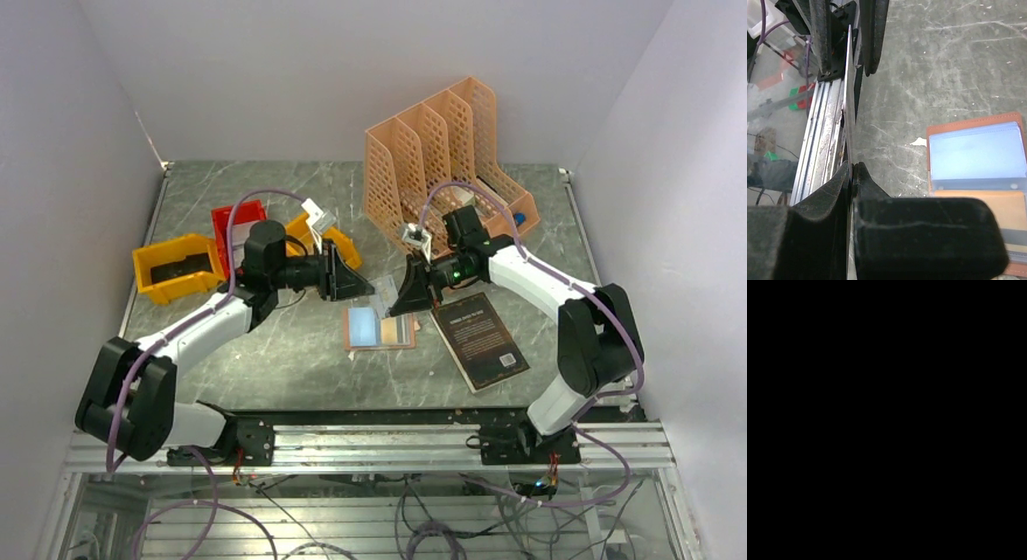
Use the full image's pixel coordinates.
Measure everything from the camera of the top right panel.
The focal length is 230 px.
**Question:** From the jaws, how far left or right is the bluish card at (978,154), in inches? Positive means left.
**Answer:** -5.1

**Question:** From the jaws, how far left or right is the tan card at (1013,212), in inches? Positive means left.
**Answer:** -5.7

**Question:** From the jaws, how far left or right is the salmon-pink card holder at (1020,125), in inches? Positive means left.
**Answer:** -6.8

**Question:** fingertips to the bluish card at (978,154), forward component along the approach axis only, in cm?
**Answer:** 6.4

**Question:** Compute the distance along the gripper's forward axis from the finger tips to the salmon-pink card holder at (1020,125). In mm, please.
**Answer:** 86

